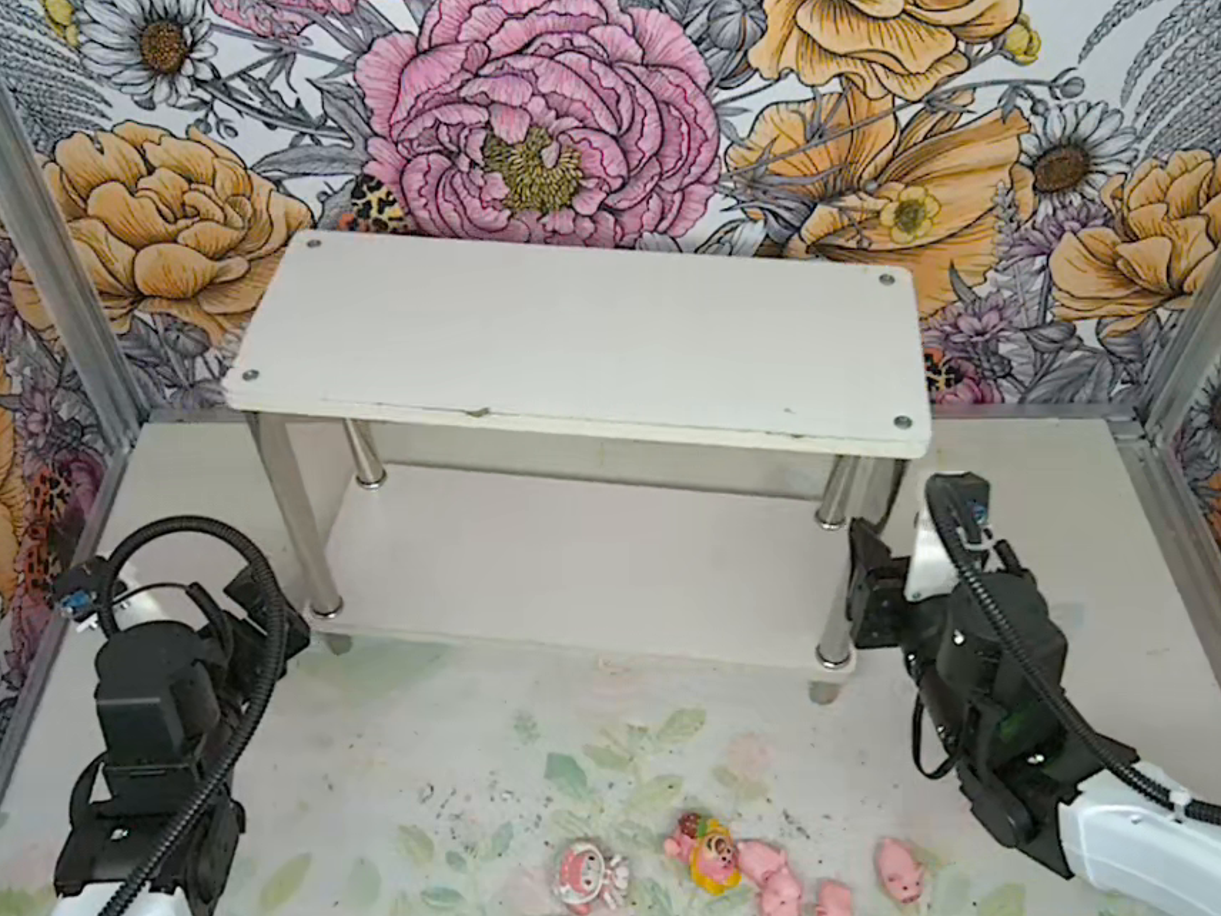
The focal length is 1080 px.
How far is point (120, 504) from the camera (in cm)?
112.9
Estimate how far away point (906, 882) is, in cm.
87.1
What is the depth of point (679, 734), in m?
0.986
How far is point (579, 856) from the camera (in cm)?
87.1
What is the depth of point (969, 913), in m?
0.885
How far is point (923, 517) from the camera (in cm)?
73.0
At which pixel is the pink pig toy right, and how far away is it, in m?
(897, 868), 0.883 m
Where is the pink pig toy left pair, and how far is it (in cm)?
(779, 896), 85.3 cm
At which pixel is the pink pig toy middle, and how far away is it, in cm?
(836, 902), 87.7 cm
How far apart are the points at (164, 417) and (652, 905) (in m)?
0.785
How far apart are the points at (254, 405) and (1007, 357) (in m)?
0.850
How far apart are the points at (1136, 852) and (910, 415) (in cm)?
31.0
